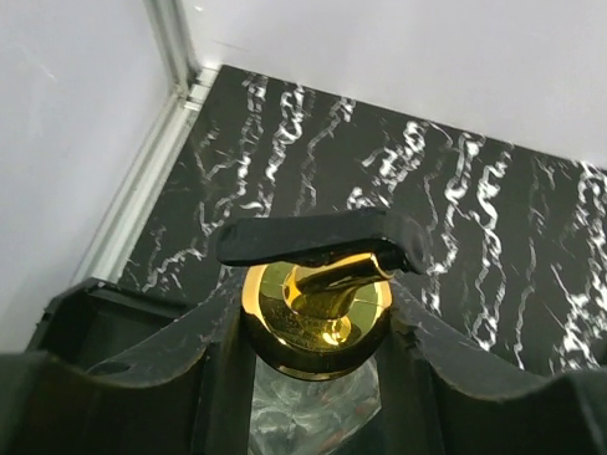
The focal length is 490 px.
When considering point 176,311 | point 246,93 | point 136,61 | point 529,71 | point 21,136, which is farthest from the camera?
point 246,93

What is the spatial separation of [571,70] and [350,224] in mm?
508

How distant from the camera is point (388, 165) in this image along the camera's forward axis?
1.947ft

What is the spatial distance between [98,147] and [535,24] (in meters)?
0.471

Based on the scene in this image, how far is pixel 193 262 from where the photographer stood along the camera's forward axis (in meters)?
0.534

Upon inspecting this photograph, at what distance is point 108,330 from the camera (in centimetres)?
49.7

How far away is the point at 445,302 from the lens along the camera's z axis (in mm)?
525

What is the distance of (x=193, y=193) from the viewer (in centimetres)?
56.8

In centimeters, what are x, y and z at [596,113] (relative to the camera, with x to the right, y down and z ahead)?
(33.4, -13.0, 53.0)

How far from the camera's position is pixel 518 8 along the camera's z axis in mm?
443

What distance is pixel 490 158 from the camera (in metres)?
0.604

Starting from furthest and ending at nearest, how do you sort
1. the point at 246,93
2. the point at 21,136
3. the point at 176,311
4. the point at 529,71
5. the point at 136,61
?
the point at 246,93
the point at 136,61
the point at 529,71
the point at 176,311
the point at 21,136

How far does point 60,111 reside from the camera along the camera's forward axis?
1.500 feet

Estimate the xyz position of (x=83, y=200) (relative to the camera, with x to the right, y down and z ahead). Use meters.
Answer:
(-0.242, -0.030, 0.545)

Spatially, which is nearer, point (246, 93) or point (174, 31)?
point (174, 31)

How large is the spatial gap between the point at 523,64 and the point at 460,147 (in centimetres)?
13.5

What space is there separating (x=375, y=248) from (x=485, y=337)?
1.549ft

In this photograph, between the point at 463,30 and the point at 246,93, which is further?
the point at 246,93

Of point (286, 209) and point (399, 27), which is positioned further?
point (286, 209)

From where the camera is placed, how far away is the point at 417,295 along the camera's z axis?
528 millimetres

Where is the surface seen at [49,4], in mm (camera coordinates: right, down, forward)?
(-208, -183, 400)

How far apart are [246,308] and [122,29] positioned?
0.496 m

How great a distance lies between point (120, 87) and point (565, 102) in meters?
0.502
